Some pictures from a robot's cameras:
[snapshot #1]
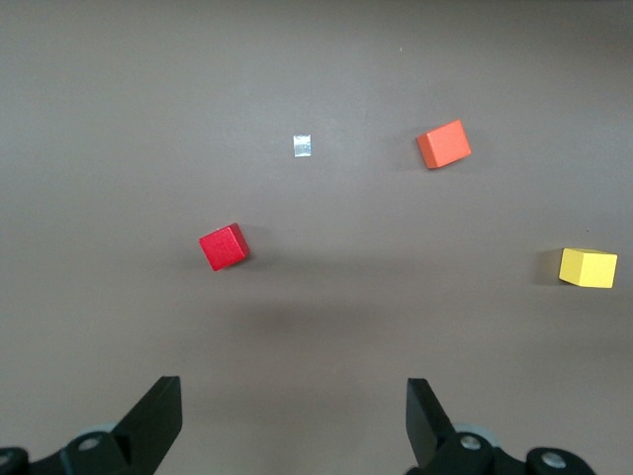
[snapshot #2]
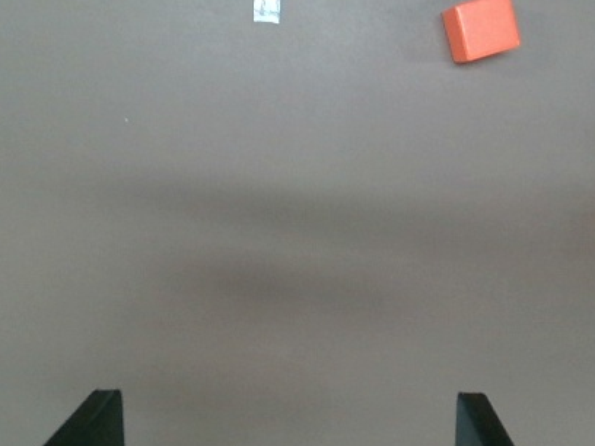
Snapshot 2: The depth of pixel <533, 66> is 52.8 centimeters.
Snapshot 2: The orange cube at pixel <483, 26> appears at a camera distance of 47.9 centimeters.
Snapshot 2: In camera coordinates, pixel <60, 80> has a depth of 53.9 centimeters.
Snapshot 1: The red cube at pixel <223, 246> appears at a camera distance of 51.2 centimeters.
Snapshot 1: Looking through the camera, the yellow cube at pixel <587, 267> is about 53.7 centimeters away.
